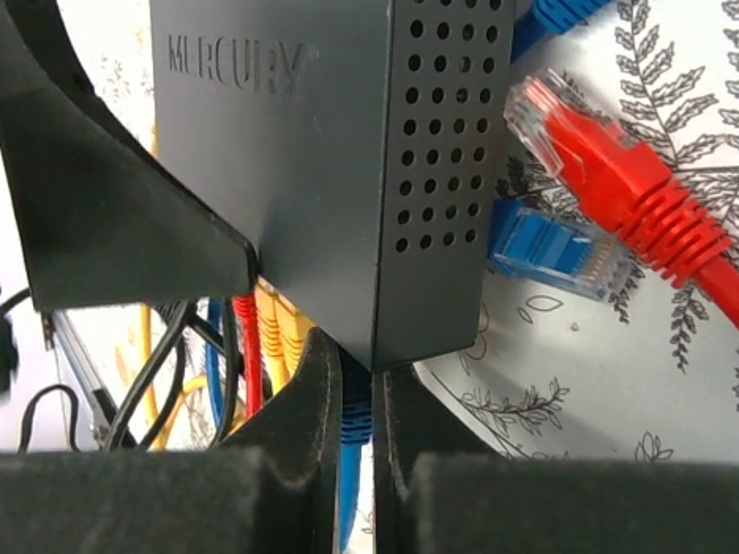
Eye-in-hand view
Looking through the camera, the point at x=692, y=175 is about 10.2 cm away.
The point at x=273, y=172 appears at a camera distance of 14.1 cm.
The real-world distance between the point at x=245, y=59 and the point at x=431, y=504 is approximately 13.2 cm.
The point at x=273, y=172 and the point at x=692, y=175 are 8.5 cm apart.
